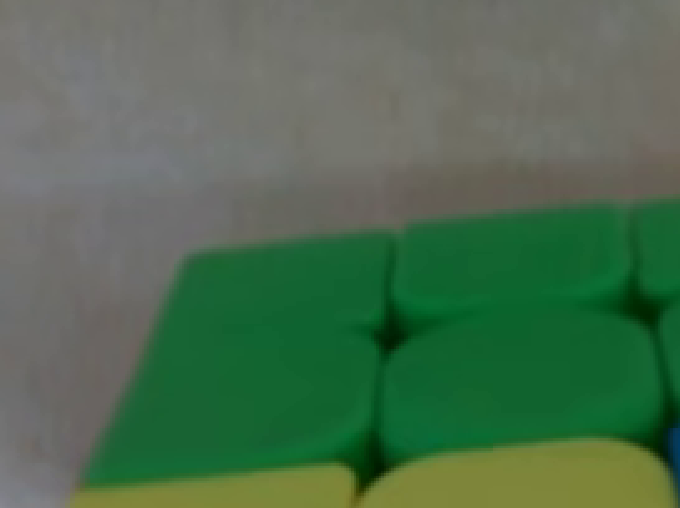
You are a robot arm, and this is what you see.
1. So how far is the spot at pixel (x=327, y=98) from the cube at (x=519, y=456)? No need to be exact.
0.07 meters
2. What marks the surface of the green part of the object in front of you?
Dark grooves between rounded pieces
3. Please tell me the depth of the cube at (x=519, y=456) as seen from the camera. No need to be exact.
0.09 meters
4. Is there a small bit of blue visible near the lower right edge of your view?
Yes, a small bit of blue shows at the right edge near the bottom.
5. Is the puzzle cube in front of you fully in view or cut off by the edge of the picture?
It is cut off by the right and bottom edges of the picture.
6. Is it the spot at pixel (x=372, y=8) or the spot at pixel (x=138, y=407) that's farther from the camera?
the spot at pixel (x=372, y=8)
